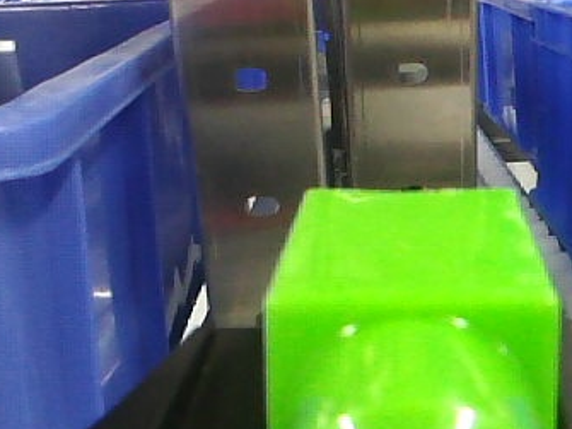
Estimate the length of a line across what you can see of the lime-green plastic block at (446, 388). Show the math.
Actual size ≈ 3.0 cm
Opposite edges: (267, 388), (559, 388)
Apparent size = 559 - 267 = 292 px
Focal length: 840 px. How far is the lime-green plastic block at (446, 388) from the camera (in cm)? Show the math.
Distance from the camera = focal length · actual size / apparent size = 840 · 3.0 / 292 = 8.6 cm
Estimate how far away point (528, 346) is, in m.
0.088
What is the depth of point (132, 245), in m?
0.291
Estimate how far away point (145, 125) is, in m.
0.298
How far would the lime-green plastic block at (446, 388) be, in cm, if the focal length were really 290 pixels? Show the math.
Distance from the camera = focal length · actual size / apparent size = 290 · 3.0 / 292 = 3.0 cm
